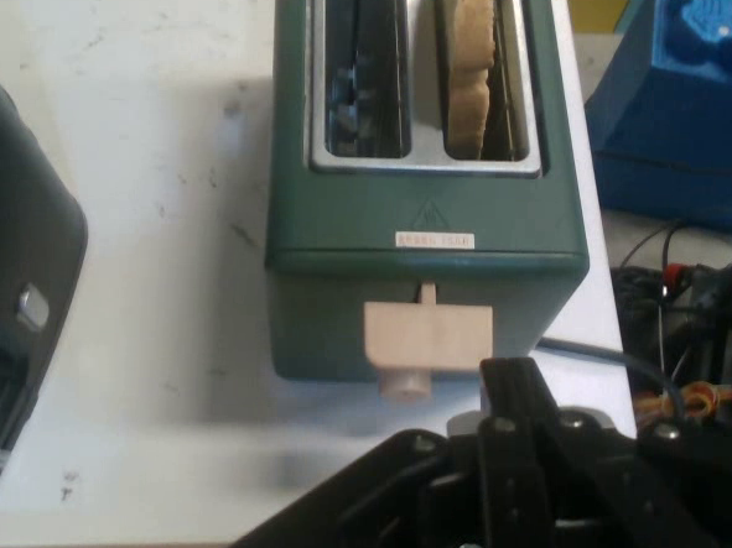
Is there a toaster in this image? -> Yes
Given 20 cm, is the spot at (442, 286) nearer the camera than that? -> No
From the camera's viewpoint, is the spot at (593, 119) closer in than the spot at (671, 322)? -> No
